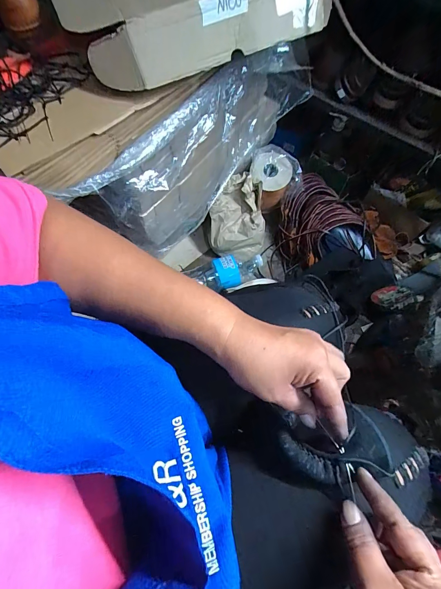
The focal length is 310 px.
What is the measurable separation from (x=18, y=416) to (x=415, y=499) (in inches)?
12.92

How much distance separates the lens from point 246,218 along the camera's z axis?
0.776 m

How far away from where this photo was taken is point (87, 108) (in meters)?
0.420

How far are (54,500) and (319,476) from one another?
0.212m

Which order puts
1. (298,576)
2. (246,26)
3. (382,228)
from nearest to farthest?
(298,576) < (246,26) < (382,228)

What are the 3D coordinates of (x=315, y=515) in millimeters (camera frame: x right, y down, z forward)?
(80, 187, 265)

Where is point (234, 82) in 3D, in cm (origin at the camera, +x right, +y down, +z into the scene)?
(2.1, -33.1, 49.1)

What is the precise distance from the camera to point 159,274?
10.50 inches

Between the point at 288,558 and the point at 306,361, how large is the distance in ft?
0.536

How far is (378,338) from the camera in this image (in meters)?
0.703

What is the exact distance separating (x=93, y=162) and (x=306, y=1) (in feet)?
1.144

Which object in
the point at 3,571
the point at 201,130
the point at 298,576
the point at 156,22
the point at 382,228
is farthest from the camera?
the point at 382,228

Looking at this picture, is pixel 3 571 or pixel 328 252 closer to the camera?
pixel 3 571

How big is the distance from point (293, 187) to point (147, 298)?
0.650m

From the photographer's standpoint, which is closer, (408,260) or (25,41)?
(25,41)

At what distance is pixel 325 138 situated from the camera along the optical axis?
0.849 metres

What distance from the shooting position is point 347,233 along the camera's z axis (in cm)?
80.6

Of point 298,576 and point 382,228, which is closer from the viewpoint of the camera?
point 298,576

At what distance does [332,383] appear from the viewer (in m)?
0.251

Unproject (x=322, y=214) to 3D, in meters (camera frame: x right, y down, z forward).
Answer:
(0.251, -0.197, 0.773)

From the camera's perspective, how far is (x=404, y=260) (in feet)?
2.725

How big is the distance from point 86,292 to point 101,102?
0.313 m

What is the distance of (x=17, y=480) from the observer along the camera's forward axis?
13.2cm
